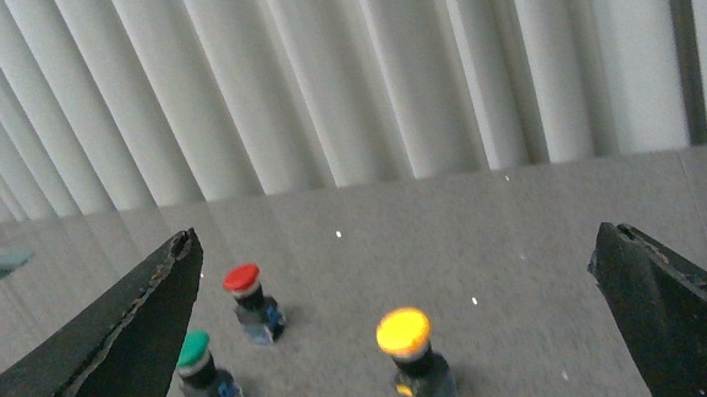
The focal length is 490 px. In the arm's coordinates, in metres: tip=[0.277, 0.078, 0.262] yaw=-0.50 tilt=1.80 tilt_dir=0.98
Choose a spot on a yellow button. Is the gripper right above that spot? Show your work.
Yellow button: pixel (404, 329)
Spot straight below the gripper: below the image
Offset right in the image ≈ -0.025 m
Offset up in the image ≈ 0.190 m
Image right, in the arm's axes = (cos(yaw), sin(yaw)) = (cos(-0.50), sin(-0.50)) = (0.878, -0.479)
Image up, in the arm's axes = (-sin(yaw), cos(yaw)) = (0.479, 0.878)
Move = offset right · image right + offset up · image up = -0.025 · (0.878, -0.479) + 0.190 · (0.479, 0.878) = (0.069, 0.179) m
New position = tip + move = (0.277, 0.078) + (0.069, 0.179) = (0.346, 0.257) m
Length of the move = √(0.069² + 0.179²) = 0.192 m
Lined up (within 0.02 m)? 0.192 ≥ 0.02, so no
